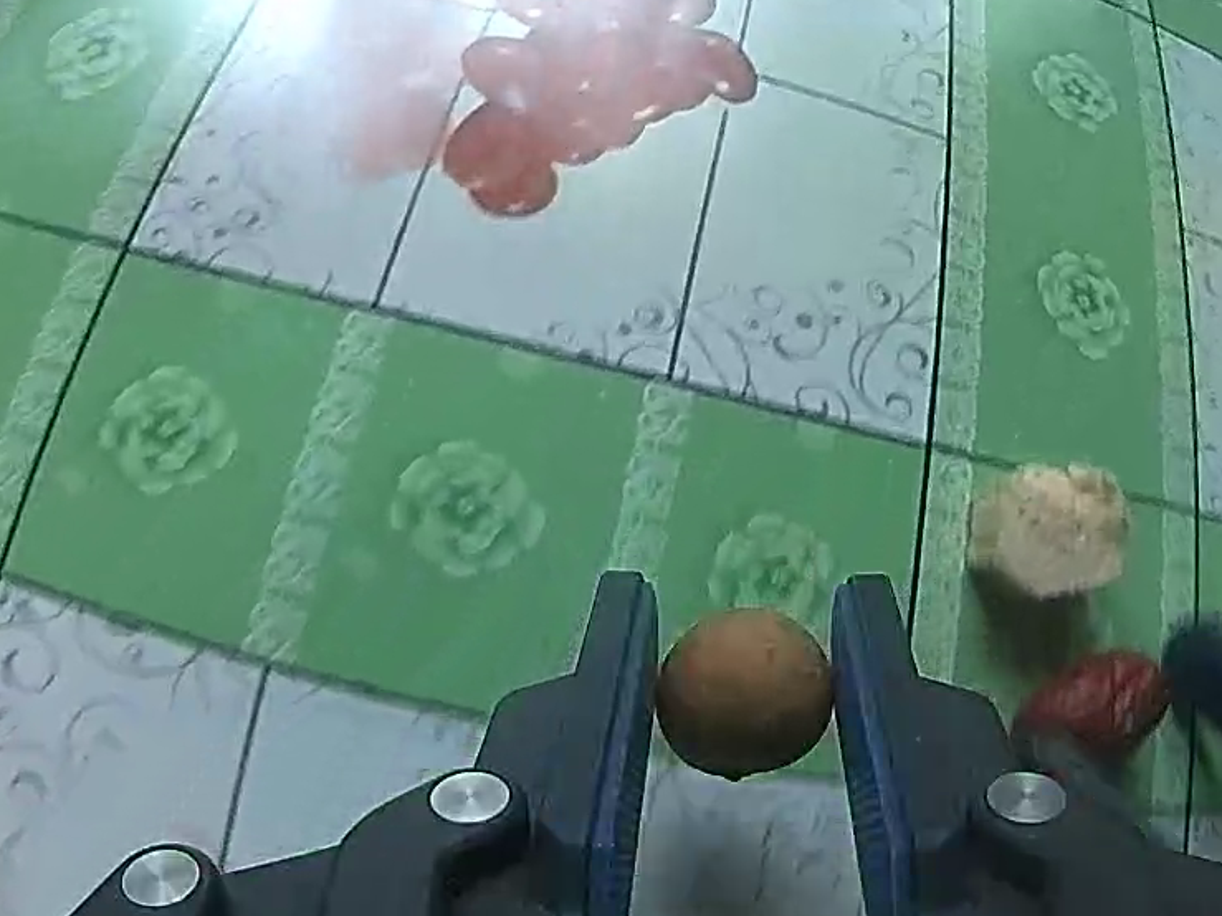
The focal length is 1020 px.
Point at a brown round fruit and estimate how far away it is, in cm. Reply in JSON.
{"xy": [746, 687], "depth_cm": 11.1}
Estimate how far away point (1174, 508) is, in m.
0.186
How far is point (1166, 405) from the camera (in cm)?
19.5
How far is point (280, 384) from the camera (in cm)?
14.8
